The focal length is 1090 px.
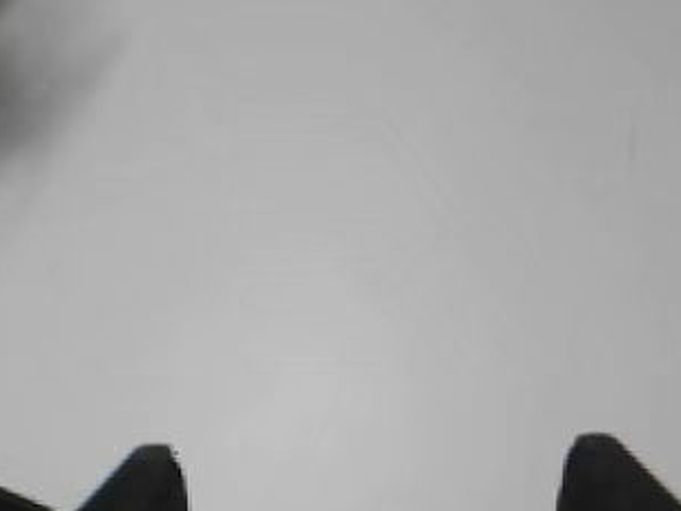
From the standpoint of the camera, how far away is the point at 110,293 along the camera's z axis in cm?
39.6

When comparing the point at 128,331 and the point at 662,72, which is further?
the point at 662,72

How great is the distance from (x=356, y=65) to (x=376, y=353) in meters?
0.13

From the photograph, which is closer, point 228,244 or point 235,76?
point 228,244

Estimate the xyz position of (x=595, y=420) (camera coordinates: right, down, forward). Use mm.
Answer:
(84, 54, 355)

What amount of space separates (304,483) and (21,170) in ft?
0.56

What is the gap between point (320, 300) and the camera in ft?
1.27

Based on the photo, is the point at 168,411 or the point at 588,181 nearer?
the point at 168,411

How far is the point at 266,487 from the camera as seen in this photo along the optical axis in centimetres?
35.2

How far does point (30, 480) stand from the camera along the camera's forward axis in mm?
361

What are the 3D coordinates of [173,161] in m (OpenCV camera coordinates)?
(-0.064, -0.036, 0.424)

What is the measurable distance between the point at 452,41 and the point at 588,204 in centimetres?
9.4

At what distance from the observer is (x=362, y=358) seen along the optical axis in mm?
374

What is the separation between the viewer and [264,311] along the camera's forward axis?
0.39 meters

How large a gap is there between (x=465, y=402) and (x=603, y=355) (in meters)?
0.05

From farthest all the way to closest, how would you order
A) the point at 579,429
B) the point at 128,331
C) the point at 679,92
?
the point at 679,92, the point at 128,331, the point at 579,429

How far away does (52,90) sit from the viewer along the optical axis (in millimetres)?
447

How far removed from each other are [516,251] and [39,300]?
17.2cm

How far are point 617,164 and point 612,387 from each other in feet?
0.30

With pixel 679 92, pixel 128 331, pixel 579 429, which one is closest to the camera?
pixel 579 429

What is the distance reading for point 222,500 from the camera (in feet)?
1.15

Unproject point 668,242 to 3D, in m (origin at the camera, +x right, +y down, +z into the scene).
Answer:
(0.117, -0.005, 0.388)

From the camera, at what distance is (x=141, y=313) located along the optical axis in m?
0.39
